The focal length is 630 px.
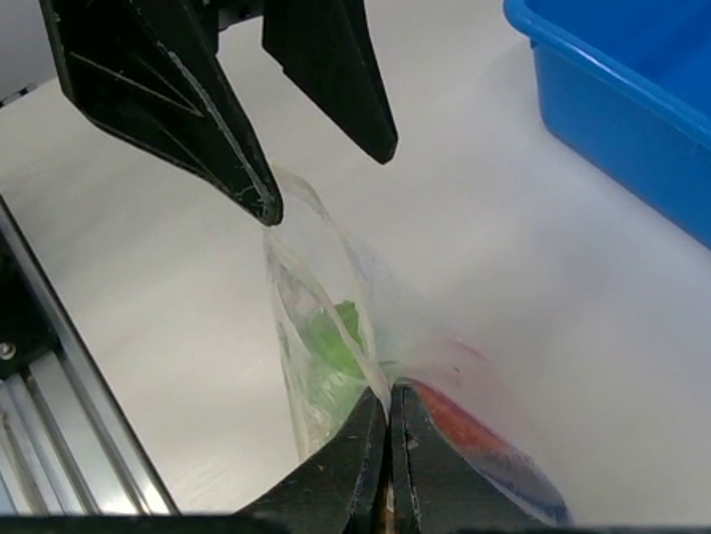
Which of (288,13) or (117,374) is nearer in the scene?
(288,13)

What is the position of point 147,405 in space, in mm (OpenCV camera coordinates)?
(-157, 105, 481)

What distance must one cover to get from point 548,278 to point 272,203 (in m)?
0.326

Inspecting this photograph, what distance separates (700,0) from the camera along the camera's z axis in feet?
1.897

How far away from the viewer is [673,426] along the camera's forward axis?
1.297 ft

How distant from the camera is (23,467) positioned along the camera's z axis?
1.539 ft

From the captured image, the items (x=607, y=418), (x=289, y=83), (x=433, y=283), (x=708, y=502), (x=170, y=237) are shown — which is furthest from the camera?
(x=289, y=83)

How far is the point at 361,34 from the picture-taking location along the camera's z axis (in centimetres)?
21.9

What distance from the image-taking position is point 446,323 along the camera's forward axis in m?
0.469

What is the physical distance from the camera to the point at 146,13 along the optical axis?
17.9cm

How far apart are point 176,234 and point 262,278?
0.101m

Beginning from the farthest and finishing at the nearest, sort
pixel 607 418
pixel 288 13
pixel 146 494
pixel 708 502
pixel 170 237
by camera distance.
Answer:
1. pixel 170 237
2. pixel 146 494
3. pixel 607 418
4. pixel 708 502
5. pixel 288 13

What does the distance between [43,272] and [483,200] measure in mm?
393

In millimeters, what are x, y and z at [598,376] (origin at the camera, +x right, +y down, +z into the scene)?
(171, 77, 424)

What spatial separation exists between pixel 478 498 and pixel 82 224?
1.920ft

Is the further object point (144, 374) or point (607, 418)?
point (144, 374)

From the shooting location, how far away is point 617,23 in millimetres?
539

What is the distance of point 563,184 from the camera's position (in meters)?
0.522

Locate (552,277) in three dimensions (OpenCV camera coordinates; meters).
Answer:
(0.152, 0.008, 0.474)

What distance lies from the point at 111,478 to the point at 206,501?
7.7 cm

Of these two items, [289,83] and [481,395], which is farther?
[289,83]

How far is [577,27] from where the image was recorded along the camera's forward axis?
20.40 inches

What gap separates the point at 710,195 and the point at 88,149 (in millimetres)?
565
